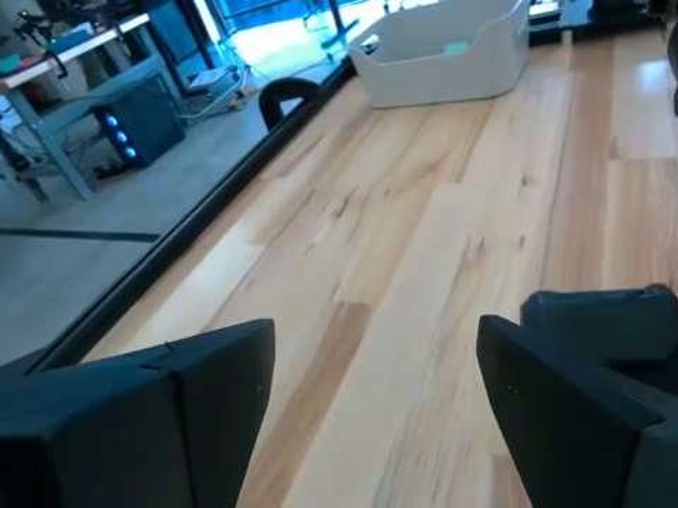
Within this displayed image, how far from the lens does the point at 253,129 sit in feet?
10.032

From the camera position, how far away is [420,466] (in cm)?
21.9

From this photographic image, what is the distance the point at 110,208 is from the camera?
2752 millimetres

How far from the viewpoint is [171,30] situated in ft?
12.281

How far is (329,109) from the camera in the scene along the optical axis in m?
0.634

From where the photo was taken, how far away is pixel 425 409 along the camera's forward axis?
0.242 metres

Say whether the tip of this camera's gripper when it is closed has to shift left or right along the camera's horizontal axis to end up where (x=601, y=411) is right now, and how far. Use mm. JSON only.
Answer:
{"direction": "right", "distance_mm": 28}

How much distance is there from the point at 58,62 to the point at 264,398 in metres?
3.378

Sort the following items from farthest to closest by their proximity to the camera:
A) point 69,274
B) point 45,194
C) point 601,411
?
1. point 45,194
2. point 69,274
3. point 601,411

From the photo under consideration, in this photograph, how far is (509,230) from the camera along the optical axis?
0.334 metres

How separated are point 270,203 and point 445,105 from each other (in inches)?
9.28

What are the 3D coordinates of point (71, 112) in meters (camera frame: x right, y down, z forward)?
(-1.705, -0.904, 2.876)

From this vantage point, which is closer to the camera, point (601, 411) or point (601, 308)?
point (601, 411)

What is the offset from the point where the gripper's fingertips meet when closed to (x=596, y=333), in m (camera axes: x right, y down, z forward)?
(0.060, 0.001, 0.011)

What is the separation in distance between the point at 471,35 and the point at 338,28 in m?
3.772

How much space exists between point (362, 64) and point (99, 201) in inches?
111.63

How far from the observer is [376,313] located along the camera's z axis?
0.308 meters

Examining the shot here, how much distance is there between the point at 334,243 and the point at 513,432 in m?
0.303

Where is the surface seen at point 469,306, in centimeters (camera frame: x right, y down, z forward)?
(8.2, 3.3, 28.8)

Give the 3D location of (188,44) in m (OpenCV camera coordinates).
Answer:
(-1.298, -1.807, 3.922)

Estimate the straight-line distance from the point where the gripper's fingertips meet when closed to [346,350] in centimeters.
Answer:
18.6

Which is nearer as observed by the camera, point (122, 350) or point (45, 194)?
point (122, 350)

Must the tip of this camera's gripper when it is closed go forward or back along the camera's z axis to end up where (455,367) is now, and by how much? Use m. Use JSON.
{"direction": "forward", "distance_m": 0.147}

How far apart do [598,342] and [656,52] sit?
50.0 centimetres

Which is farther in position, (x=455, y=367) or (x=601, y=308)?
(x=455, y=367)

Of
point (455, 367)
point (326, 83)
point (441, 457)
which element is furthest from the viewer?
point (326, 83)

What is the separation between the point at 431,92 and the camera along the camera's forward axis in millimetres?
534
